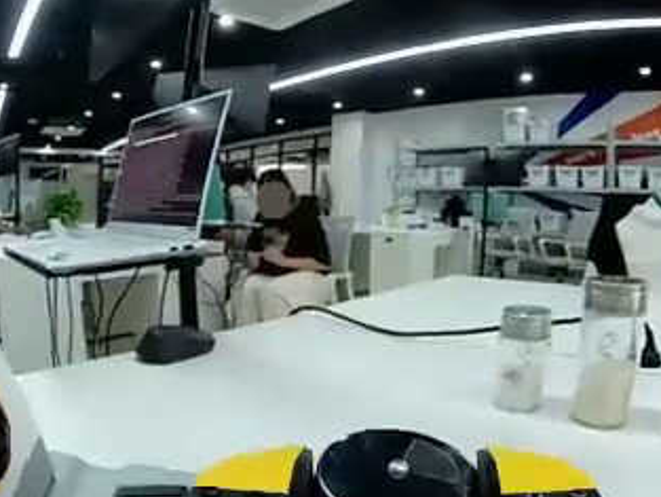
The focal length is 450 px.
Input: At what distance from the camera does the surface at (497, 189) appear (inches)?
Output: Depth: 142 in.
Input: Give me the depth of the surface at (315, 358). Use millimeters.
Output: Estimated at 515 mm.
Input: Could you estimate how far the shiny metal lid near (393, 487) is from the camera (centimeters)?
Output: Estimated at 10 cm.
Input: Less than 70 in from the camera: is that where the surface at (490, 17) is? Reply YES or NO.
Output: NO.
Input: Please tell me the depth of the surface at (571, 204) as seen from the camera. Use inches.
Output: That's 175 in.
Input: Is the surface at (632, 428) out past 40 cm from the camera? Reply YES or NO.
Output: NO.
